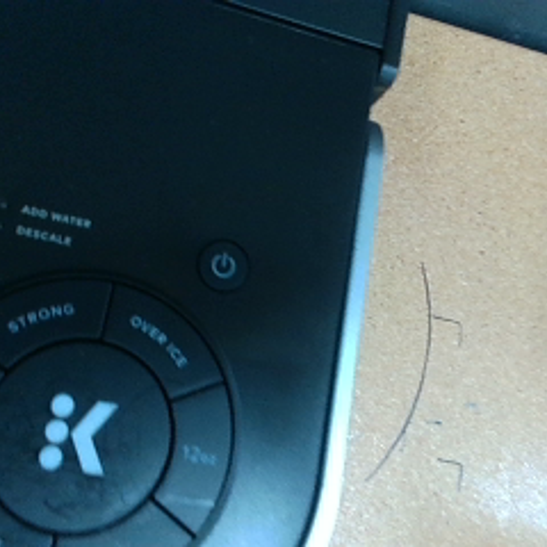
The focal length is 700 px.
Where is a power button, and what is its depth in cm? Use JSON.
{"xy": [224, 260], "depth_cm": 16.2}
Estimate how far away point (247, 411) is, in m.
0.157
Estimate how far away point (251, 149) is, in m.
0.169
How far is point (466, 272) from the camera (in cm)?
51.8
